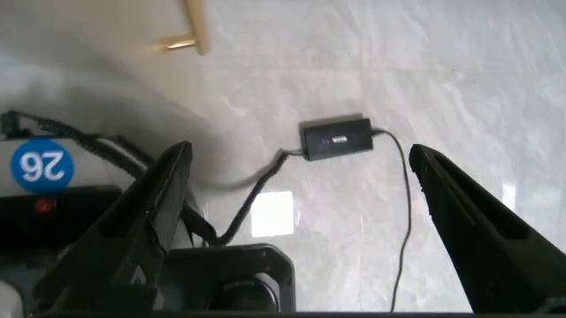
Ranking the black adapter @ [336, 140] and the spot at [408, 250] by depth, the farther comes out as the spot at [408, 250].
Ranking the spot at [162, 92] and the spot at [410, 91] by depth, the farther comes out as the spot at [410, 91].
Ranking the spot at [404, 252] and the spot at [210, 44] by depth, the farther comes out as the spot at [404, 252].
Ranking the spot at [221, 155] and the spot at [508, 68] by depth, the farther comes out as the spot at [508, 68].
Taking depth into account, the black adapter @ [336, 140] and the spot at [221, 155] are 328 mm apart.
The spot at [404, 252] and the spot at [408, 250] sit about 14 mm from each other.
